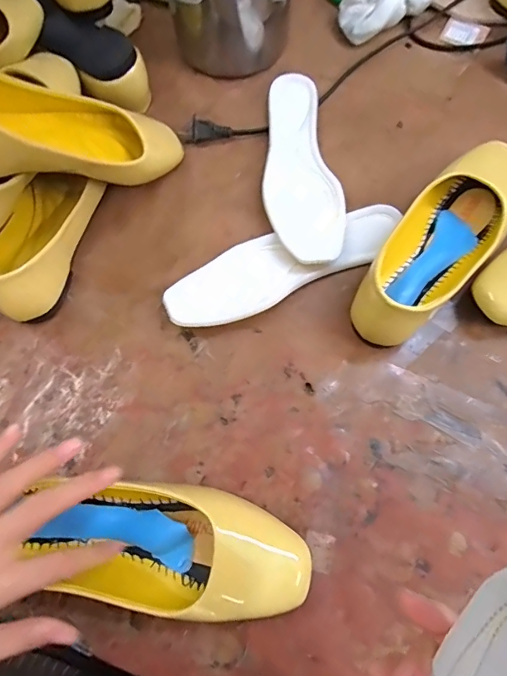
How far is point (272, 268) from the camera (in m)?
0.404
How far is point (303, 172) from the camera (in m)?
0.444
